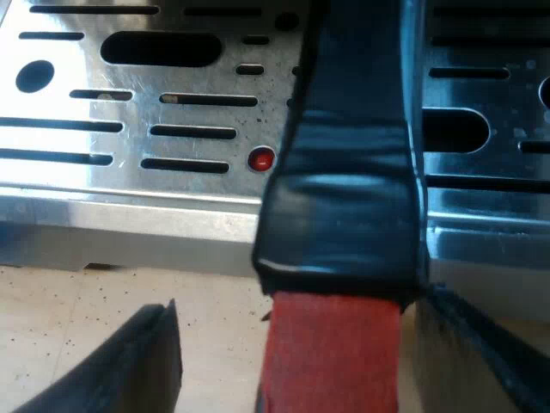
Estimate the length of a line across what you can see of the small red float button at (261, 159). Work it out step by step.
Real size ~ 1.1 cm
Endpoints: (261, 145), (261, 172)
Size in the image = 172 - 145 = 27 px
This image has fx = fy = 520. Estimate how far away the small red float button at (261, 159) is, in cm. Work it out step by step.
Distance from the camera = focal length * real size / size in the image = 520 * 1.1 / 27 = 21.2 cm
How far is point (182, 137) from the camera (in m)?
0.220
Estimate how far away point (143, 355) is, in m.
0.097
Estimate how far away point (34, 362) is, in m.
0.248
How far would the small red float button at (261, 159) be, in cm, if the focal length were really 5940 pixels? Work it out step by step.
Distance from the camera = focal length * real size / size in the image = 5940 * 1.1 / 27 = 242.0 cm
